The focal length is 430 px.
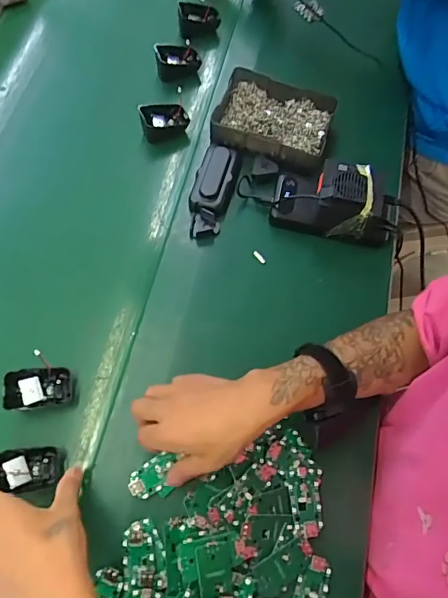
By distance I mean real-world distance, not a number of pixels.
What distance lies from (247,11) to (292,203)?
44.7 centimetres

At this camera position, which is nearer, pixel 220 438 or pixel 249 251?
pixel 220 438

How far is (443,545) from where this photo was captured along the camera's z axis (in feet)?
1.040

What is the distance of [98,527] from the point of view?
44.8 cm

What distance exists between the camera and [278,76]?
754mm

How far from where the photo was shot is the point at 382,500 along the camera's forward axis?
18.00 inches

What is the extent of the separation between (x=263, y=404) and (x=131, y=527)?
193 millimetres

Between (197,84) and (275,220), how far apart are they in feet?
0.985

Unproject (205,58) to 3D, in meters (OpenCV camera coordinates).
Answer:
(-0.031, -0.390, 0.707)

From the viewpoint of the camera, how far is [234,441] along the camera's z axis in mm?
390

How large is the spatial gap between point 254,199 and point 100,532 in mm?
434

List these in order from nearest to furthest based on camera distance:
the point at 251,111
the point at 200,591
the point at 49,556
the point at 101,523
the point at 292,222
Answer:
the point at 49,556 → the point at 200,591 → the point at 101,523 → the point at 292,222 → the point at 251,111

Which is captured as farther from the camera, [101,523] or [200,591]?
[101,523]

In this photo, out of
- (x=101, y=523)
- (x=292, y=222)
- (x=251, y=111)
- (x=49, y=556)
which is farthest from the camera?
(x=251, y=111)

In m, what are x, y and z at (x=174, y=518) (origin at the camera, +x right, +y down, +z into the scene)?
(-0.051, 0.225, 0.445)

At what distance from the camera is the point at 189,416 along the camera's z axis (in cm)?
40.3

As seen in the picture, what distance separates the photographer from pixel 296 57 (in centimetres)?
73.8

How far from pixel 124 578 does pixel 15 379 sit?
0.233 meters

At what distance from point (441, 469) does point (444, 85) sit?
22.39 inches

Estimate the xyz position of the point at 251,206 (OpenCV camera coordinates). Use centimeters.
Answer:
(3.7, -12.5, 59.0)

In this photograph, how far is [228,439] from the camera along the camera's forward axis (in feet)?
1.278

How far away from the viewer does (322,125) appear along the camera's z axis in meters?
0.630

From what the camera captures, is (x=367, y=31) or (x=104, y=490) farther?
(x=367, y=31)
